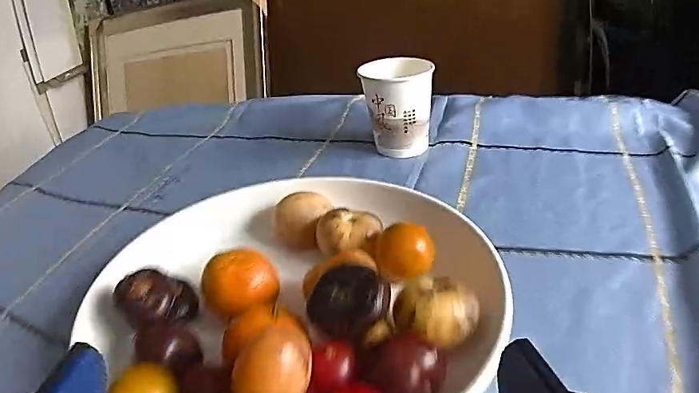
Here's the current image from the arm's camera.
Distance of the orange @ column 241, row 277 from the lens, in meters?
0.285
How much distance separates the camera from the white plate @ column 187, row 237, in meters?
0.363
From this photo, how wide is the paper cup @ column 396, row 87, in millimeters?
60
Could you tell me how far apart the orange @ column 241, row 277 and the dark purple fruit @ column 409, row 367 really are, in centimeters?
11.7
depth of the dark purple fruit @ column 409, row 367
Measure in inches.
8.3
